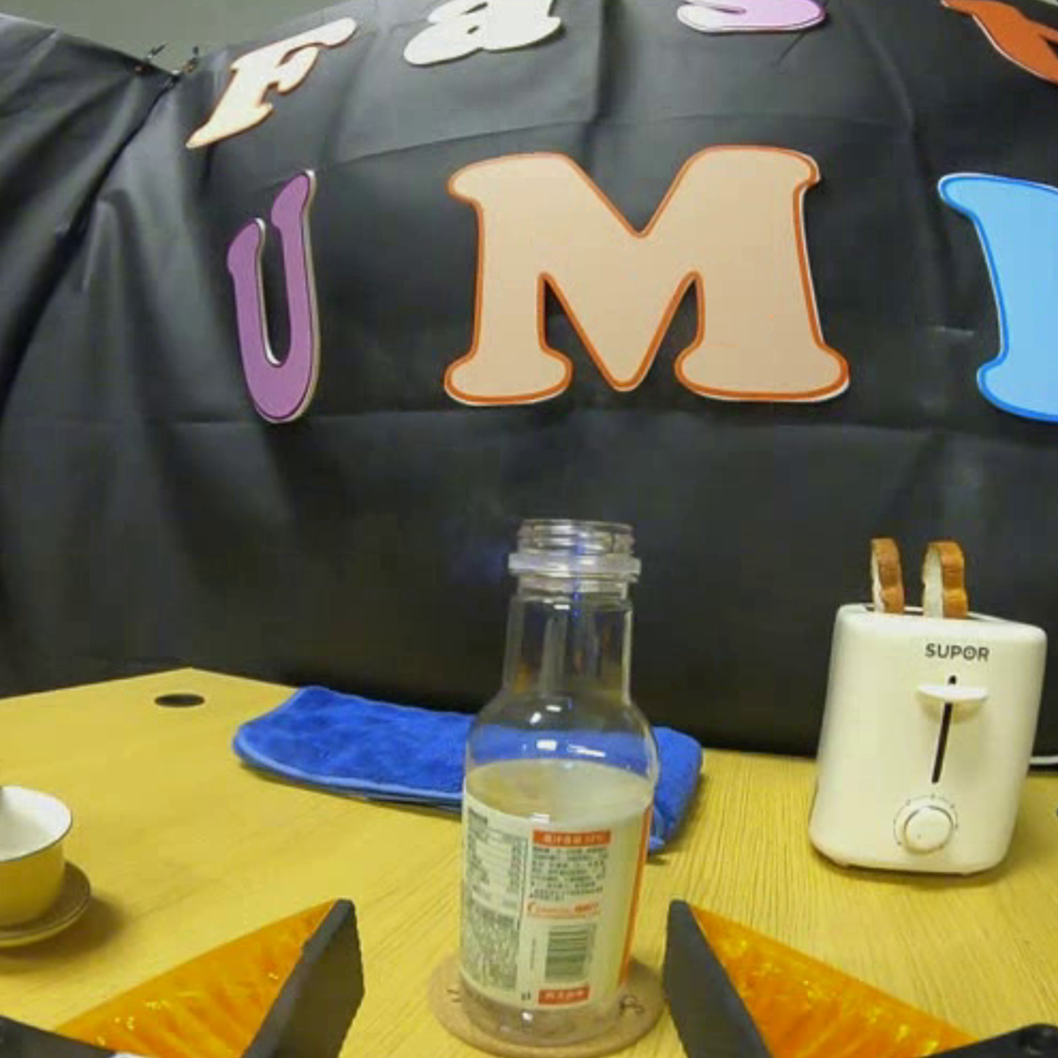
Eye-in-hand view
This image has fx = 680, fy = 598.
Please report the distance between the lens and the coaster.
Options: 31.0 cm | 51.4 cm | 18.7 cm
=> 18.7 cm
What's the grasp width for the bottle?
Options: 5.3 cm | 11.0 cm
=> 5.3 cm
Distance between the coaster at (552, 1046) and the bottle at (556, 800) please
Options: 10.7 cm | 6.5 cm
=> 10.7 cm
